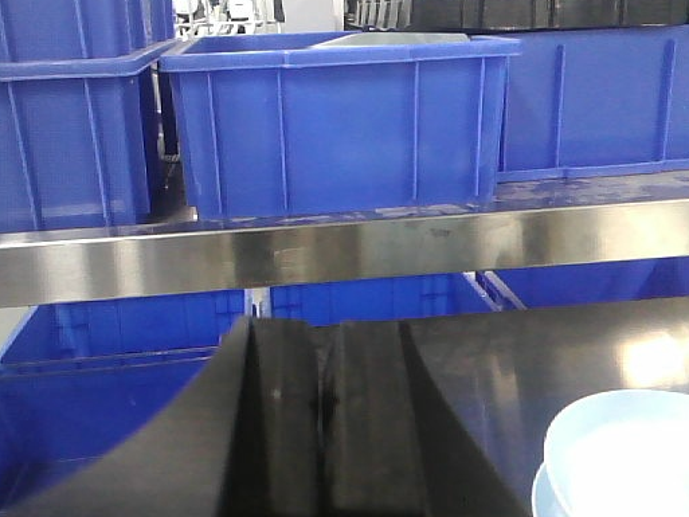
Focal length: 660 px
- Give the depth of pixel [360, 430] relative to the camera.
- 0.087 m
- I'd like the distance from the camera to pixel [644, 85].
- 0.791 m
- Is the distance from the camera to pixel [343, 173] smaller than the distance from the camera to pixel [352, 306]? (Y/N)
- Y
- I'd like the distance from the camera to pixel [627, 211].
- 0.650 m
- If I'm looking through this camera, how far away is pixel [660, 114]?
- 0.805 m
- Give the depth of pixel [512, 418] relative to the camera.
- 0.512 m
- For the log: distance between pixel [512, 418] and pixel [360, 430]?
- 0.453 m
